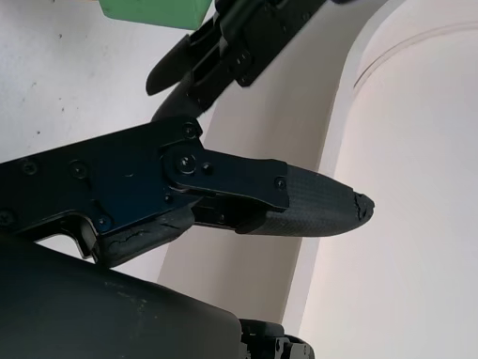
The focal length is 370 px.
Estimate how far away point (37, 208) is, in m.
0.069
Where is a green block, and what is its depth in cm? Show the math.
Pixel: (182, 12)
Edges: (104, 13), (205, 13)
Size in the image = 205 − 104 = 101 px
Physical size ≈ 4.9 cm
Depth = focal length × physical size ÷ size in the image = 370 × 4.9 ÷ 101 = 18.0 cm
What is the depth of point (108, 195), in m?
0.076
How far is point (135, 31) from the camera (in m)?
0.373
